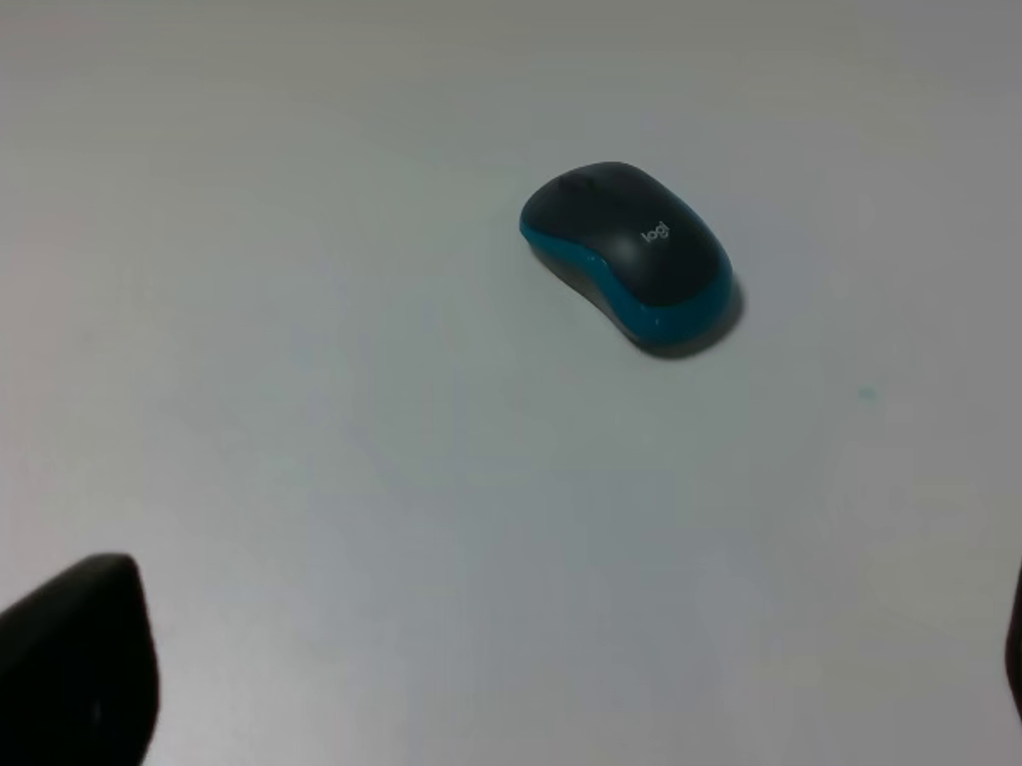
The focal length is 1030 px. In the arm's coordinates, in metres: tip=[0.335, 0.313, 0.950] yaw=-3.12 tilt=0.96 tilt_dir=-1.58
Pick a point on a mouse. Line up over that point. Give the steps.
Mouse: at (634, 254)
Spot straight below the gripper: below the picture
Error right in the picture ≈ 0.042 m
Error up in the picture ≈ 0.200 m
Picture right, in the arm's axes = (cos(yaw), sin(yaw)) = (cos(-3.12), sin(-3.12)) = (-1.000, -0.022)
Picture up, in the arm's axes = (-sin(yaw), cos(yaw)) = (0.022, -1.000)
Move = error right × picture right + error up × picture up = 0.042 × (-1.000, -0.022) + 0.200 × (0.022, -1.000) = (-0.038, -0.201) m
Goal = tip + move = (0.335, 0.313) + (-0.038, -0.201) = (0.297, 0.112) m
Length of the move = √((-0.038)² + (-0.201)²) = 0.205 m
Lined up already (within 0.02 m)? 0.205 ≥ 0.02, so no
